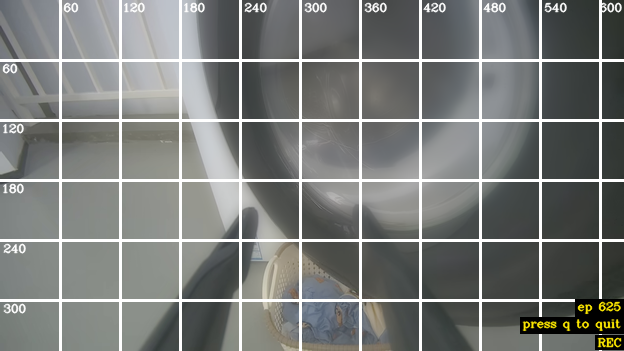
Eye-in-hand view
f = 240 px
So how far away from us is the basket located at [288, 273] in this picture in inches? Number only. 20.8
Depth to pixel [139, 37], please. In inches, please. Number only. 39.3
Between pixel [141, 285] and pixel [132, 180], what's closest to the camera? pixel [141, 285]
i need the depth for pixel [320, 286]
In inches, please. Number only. 20.6
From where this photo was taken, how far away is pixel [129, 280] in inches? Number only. 23.5
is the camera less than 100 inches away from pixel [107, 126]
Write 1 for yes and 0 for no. 1
